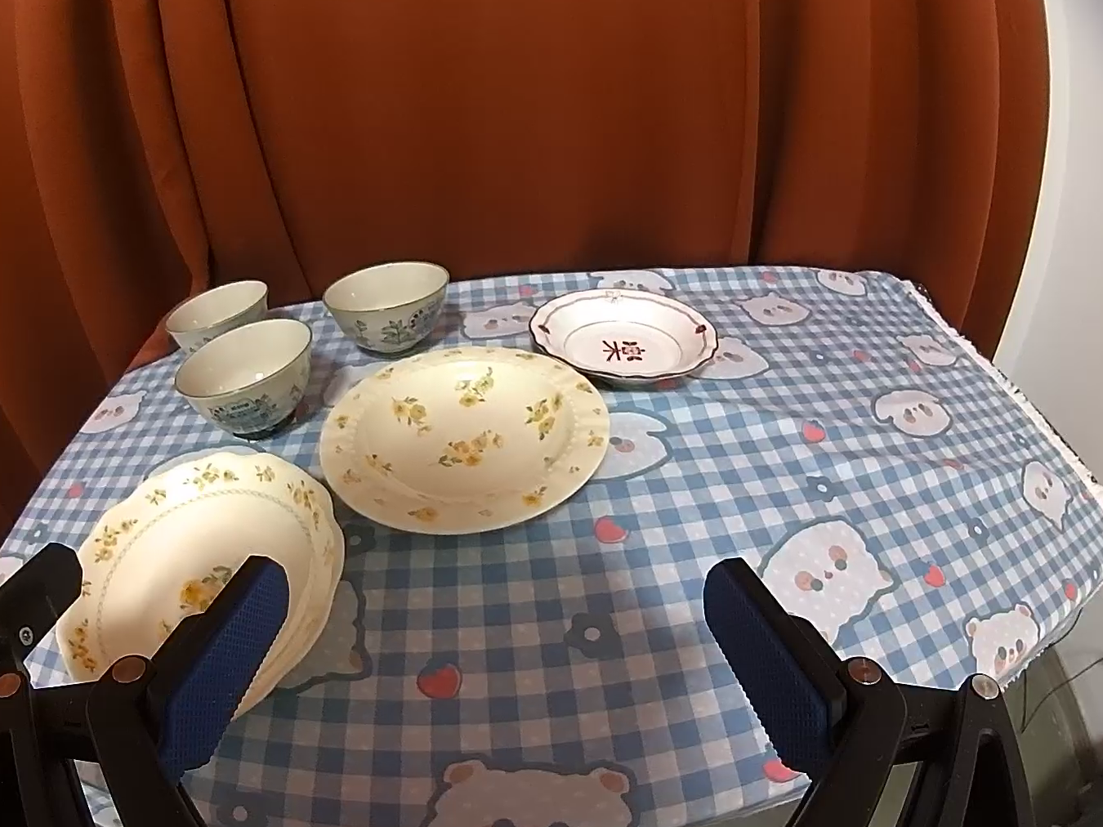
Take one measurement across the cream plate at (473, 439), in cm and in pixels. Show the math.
Actual size ≈ 19.9 cm
Opposite edges: (320, 440), (605, 440)
Size in pixels = 605 - 320 = 285 px
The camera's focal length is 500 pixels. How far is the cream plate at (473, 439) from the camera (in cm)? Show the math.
Distance from the camera = focal length × actual size / size in pixels = 500 × 19.9 / 285 = 34.9 cm
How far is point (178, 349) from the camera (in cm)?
56.8
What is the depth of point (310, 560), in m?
0.282
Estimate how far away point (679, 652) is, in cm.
23.8
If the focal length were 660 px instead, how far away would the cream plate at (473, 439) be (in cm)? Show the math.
Distance from the camera = focal length × actual size / size in pixels = 660 × 19.9 / 285 = 46.1 cm
